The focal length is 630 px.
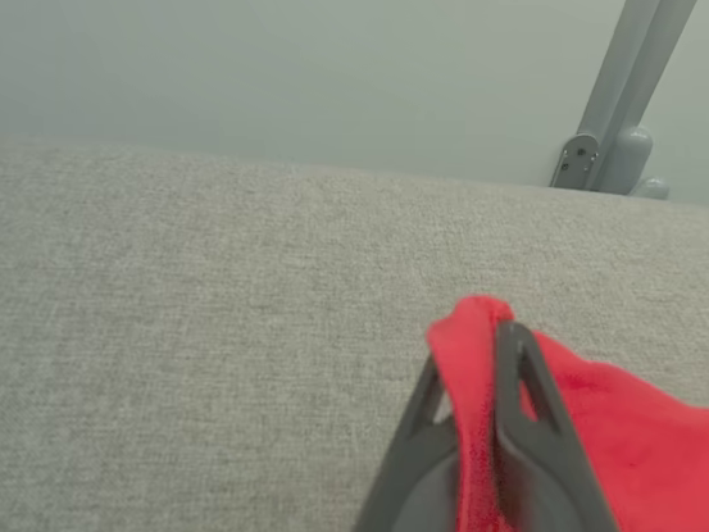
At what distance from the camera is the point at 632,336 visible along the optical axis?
20.1 centimetres

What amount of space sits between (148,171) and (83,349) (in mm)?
94

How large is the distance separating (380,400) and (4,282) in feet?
0.38

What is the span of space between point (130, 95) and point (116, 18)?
2.46 inches

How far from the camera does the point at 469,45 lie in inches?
20.48

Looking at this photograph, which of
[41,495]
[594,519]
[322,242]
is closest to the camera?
[594,519]

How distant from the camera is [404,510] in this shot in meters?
0.07

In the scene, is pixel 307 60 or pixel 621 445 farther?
pixel 307 60

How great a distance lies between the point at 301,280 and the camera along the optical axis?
0.21 m

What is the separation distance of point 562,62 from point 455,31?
0.318 feet

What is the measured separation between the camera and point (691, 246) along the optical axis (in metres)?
0.26

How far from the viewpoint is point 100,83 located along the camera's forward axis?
1.795ft

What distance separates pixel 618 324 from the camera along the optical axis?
8.11 inches

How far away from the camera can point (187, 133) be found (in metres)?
0.57

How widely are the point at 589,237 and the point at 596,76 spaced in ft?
1.13

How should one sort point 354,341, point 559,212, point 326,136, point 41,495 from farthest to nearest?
point 326,136 > point 559,212 > point 354,341 > point 41,495

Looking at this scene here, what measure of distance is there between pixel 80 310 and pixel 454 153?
0.45m

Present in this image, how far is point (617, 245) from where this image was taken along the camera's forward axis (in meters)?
0.25

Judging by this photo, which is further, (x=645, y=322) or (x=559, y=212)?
(x=559, y=212)

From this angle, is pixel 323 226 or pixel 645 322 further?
pixel 323 226

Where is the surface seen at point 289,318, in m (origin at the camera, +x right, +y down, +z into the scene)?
(-0.019, 0.016, 0.195)

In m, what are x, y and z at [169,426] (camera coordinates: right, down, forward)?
(-0.045, 0.040, 0.164)

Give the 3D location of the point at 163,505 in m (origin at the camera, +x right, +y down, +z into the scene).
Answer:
(-0.043, 0.055, 0.148)
